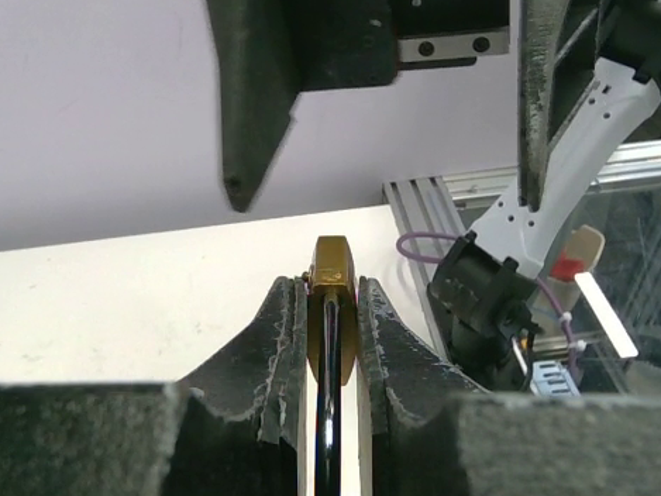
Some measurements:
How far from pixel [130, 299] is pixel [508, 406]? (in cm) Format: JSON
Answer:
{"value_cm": 69.8}
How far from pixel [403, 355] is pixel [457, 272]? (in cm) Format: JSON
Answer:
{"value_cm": 42.7}
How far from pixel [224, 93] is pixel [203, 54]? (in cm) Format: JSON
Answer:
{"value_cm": 53.9}
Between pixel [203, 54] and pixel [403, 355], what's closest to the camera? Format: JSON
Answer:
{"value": "pixel [403, 355]"}
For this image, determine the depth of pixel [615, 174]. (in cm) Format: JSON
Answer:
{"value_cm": 80.4}
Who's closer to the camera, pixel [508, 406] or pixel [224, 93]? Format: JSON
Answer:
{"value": "pixel [508, 406]"}
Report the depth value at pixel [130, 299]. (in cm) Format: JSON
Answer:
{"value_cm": 68.3}
